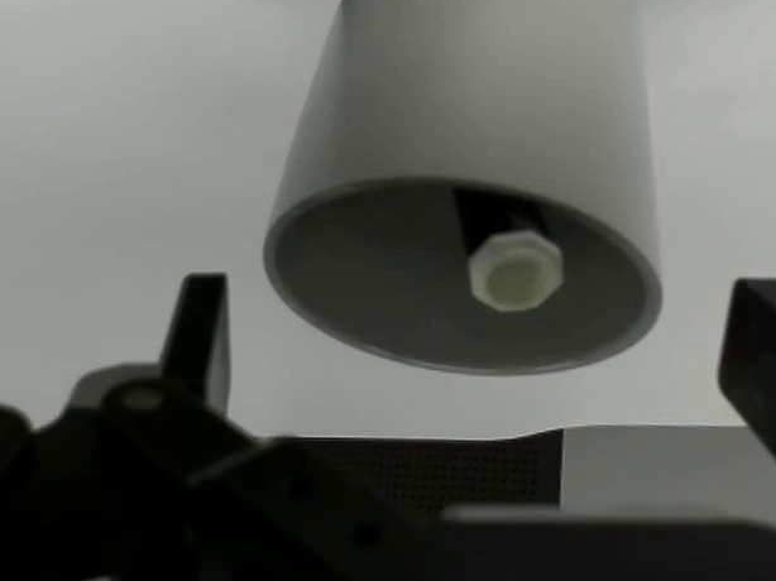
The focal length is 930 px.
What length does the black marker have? Roughly 2.2 cm
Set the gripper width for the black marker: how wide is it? Roughly 1.4 cm
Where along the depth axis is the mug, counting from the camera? Roughly 18.7 cm
